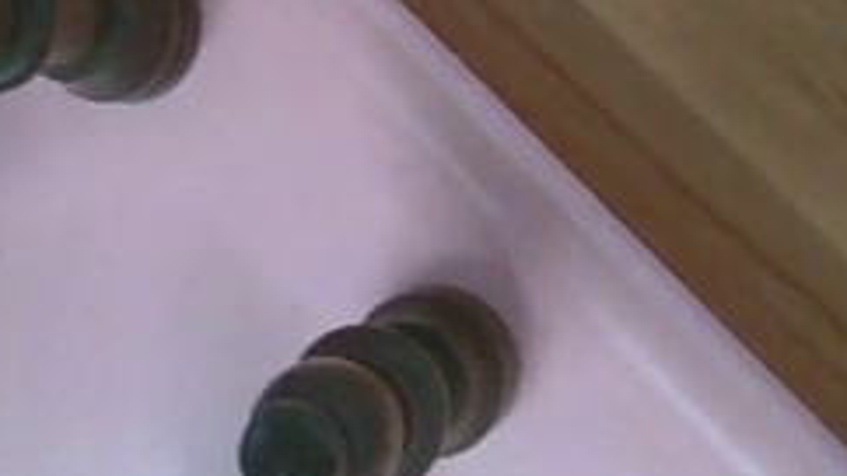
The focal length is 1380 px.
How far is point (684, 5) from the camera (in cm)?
13.4
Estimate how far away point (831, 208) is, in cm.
12.9
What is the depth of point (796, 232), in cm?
13.0
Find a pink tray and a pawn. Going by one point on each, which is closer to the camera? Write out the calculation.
Pink tray: at (173, 243), depth ≈ 15.3 cm
Pawn: at (397, 390), depth ≈ 11.4 cm
Compare the depths: 11.4 < 15.3
Answer: pawn
